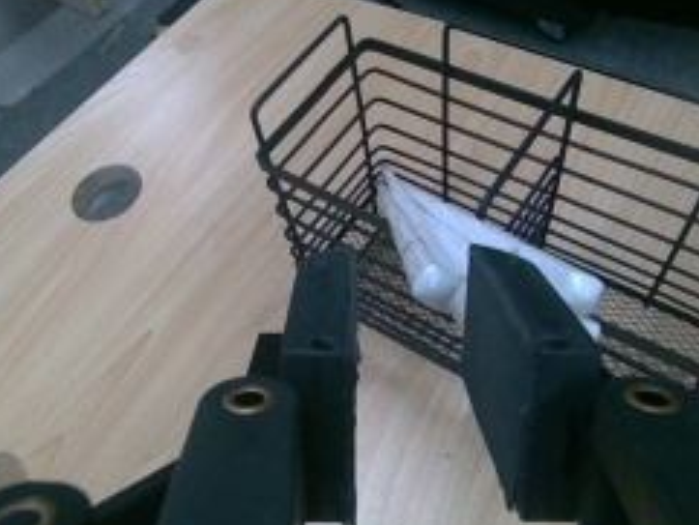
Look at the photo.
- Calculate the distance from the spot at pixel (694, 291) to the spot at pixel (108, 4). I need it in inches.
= 65.2
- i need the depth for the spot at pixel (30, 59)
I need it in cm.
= 154.2
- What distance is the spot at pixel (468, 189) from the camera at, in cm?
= 38.7
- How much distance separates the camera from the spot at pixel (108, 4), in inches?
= 63.5
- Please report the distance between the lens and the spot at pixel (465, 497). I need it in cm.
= 29.0
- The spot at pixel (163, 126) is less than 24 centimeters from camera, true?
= no
